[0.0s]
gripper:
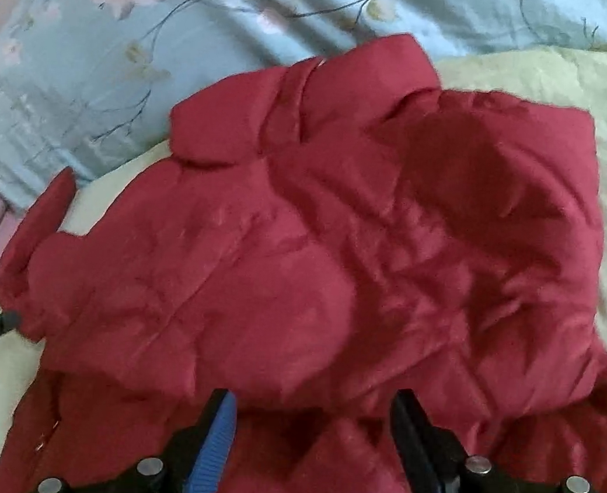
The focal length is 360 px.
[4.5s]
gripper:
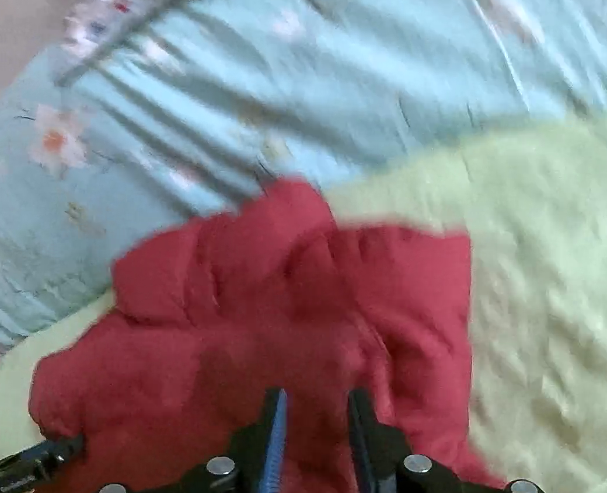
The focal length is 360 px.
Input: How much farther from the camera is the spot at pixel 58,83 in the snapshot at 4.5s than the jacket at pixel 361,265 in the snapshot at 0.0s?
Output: 14.0 centimetres.
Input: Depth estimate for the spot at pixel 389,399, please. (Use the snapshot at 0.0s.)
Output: 13.1 centimetres.
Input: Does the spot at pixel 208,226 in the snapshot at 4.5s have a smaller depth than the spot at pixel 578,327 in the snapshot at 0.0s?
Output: No.
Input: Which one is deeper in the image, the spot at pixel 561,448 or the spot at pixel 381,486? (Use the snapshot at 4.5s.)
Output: The spot at pixel 561,448.
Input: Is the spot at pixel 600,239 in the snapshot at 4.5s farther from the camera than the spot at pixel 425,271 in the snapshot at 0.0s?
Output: Yes.
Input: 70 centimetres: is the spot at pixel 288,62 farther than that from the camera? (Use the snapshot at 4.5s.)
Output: No.
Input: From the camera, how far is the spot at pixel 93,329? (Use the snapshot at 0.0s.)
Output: 22.3 centimetres.
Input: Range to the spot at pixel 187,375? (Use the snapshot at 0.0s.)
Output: 18.1 centimetres.
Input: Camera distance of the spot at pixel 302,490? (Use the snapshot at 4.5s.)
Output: 14.7 centimetres.
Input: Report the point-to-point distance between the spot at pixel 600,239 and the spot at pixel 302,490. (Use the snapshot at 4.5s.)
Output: 27.2 centimetres.
